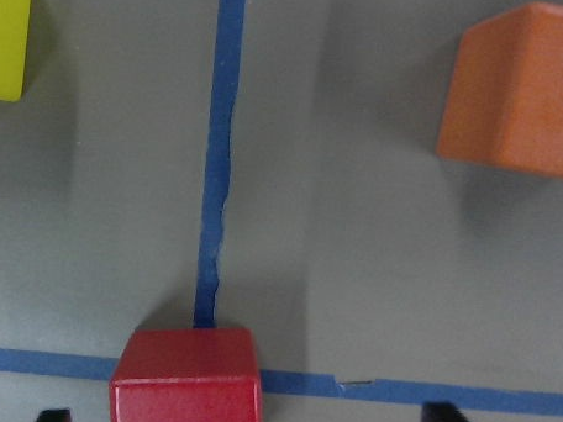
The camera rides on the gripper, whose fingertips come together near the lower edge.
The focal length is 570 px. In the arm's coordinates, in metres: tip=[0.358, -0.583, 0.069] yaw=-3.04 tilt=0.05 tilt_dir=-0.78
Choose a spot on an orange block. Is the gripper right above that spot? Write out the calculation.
Orange block: at (525, 94)
Going straight down, the gripper lands at: (240, 389)
Error right in the image ≈ 0.085 m
Error up in the image ≈ 0.090 m
Image right, in the arm's axes = (cos(yaw), sin(yaw)) = (cos(-3.04), sin(-3.04)) = (-0.995, -0.101)
Image up, in the arm's axes = (-sin(yaw), cos(yaw)) = (0.101, -0.995)
Move = error right · image right + error up · image up = 0.085 · (-0.995, -0.101) + 0.090 · (0.101, -0.995) = (-0.075, -0.098) m
Target = tip + move = (0.358, -0.583) + (-0.075, -0.098) = (0.283, -0.681) m
Length of the move = √((-0.075)² + (-0.098)²) = 0.123 m
Lined up (within 0.02 m)? 0.123 ≥ 0.02, so no
